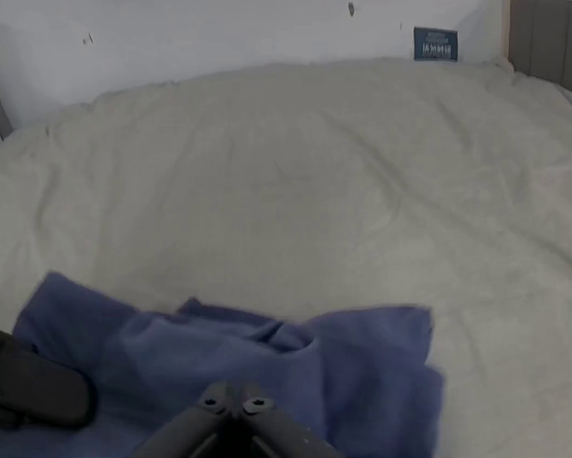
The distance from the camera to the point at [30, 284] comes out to 23.2 centimeters.
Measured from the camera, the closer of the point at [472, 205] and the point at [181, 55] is the point at [472, 205].
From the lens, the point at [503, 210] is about 26.0 centimeters away.
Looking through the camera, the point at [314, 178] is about 32.4 centimeters away.
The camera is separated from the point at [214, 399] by 8.5 centimeters.
